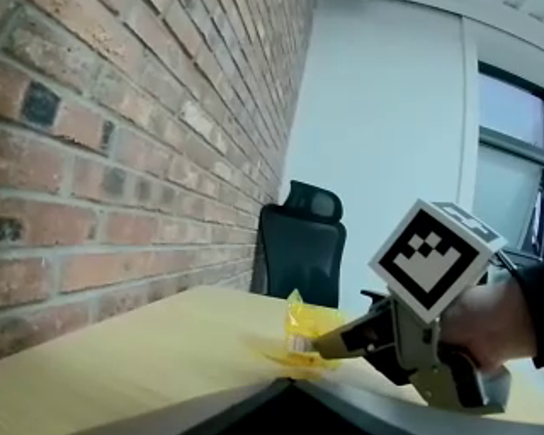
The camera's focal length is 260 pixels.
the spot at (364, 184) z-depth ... 1435 millimetres
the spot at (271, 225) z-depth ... 1157 millimetres
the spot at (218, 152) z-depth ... 647 millimetres
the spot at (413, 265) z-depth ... 159 millimetres
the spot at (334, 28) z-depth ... 1575 millimetres
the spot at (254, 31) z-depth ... 699 millimetres
